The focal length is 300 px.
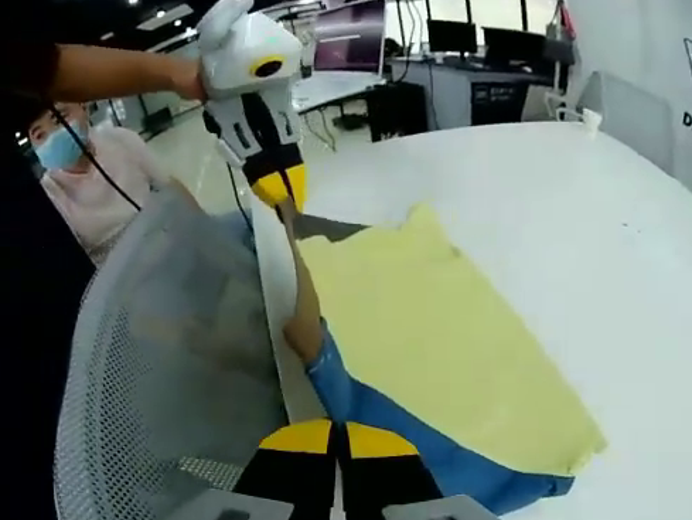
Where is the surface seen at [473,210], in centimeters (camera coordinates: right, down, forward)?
(19.1, -7.7, 41.9)

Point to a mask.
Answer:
(60, 149)

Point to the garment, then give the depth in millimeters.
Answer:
(429,340), 266 millimeters

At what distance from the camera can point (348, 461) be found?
7.5 cm

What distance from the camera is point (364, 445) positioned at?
3.28 inches

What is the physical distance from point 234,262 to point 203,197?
8.498 ft

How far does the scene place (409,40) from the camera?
169.25 inches

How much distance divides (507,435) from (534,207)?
358mm

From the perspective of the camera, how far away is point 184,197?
13.01 inches

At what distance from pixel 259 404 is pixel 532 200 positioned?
488 mm

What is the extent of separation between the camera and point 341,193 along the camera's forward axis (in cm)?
50.1

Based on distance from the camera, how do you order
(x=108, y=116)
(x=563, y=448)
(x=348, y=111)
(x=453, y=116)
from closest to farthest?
(x=563, y=448) → (x=453, y=116) → (x=348, y=111) → (x=108, y=116)

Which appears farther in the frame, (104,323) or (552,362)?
(552,362)

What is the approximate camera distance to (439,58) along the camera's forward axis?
2.083m

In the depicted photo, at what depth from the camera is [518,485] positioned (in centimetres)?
15.0

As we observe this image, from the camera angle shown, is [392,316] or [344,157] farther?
[344,157]

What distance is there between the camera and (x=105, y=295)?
0.181 metres

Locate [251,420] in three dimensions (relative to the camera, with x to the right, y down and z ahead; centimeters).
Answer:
(-8.0, 13.5, 21.9)

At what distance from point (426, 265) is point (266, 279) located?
0.649ft
